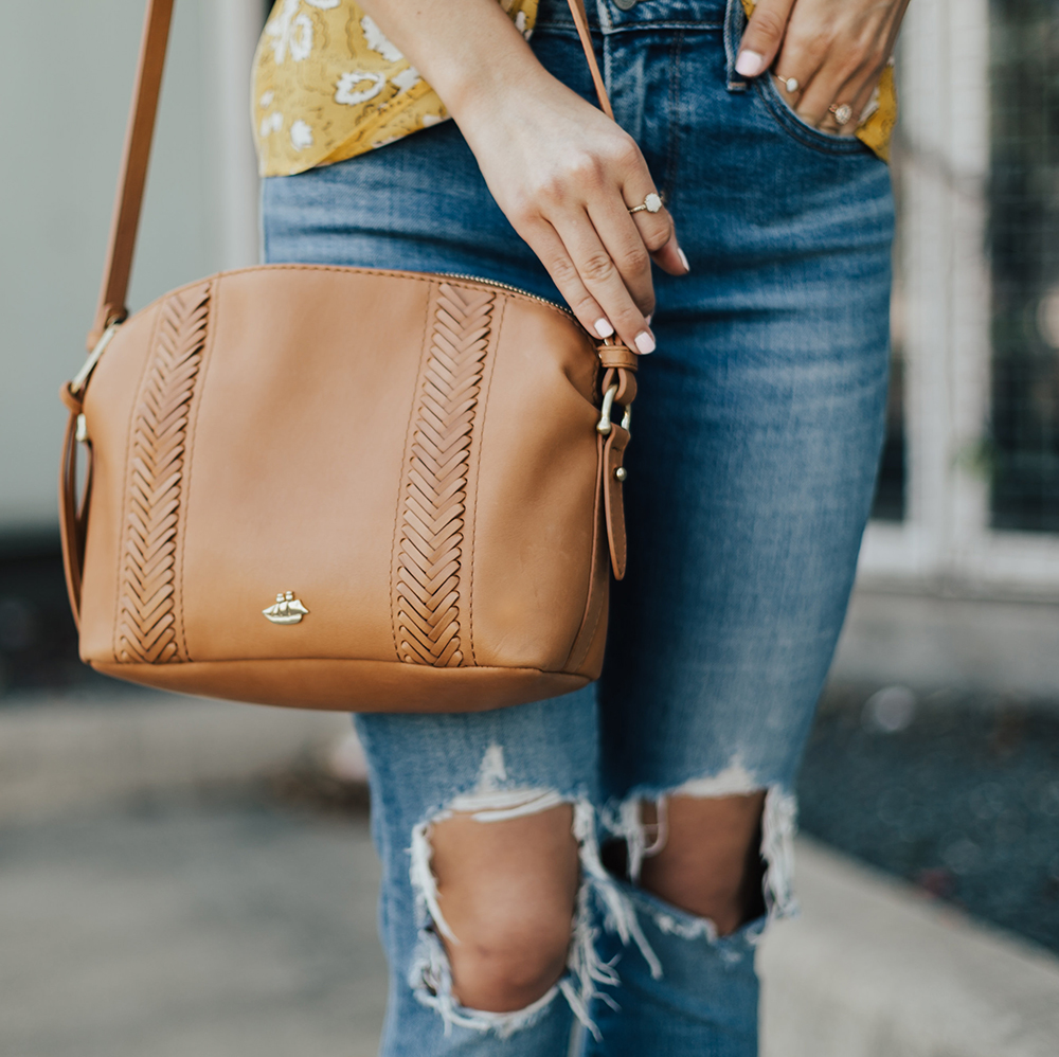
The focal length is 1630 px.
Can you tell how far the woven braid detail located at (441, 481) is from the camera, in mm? around 753 millimetres
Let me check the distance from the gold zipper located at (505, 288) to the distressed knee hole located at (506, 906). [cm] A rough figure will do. around 30 centimetres
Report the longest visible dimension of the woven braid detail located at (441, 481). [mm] around 172 millimetres
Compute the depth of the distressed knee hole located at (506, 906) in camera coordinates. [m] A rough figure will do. around 0.81 metres
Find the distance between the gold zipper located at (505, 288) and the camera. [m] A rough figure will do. around 0.77 metres
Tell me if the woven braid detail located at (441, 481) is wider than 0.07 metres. nope
